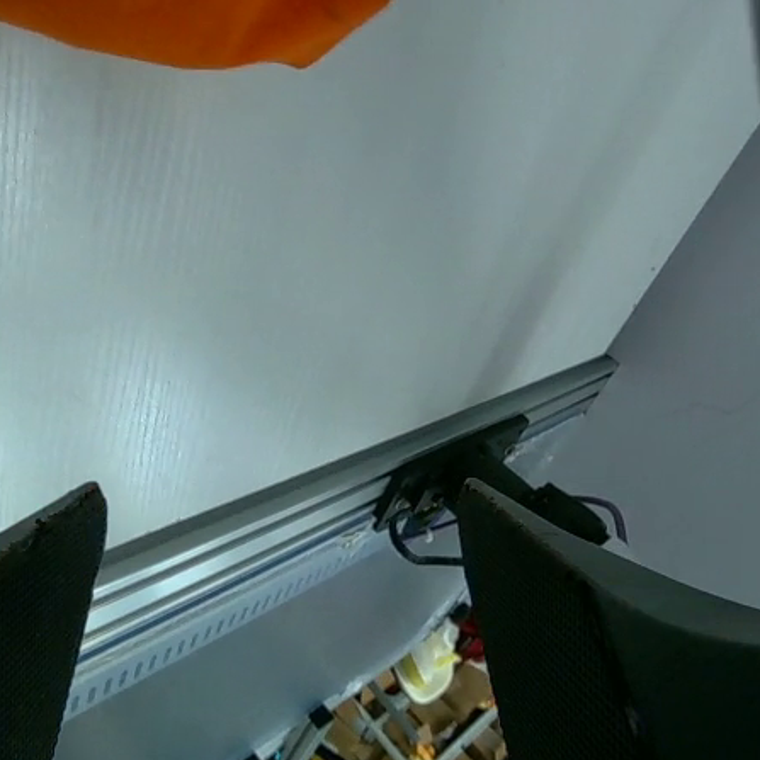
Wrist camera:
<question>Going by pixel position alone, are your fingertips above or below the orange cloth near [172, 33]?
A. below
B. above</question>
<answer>A</answer>
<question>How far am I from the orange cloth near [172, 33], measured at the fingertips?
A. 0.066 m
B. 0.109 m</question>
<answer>B</answer>
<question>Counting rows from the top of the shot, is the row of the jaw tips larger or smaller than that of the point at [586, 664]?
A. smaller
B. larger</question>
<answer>A</answer>
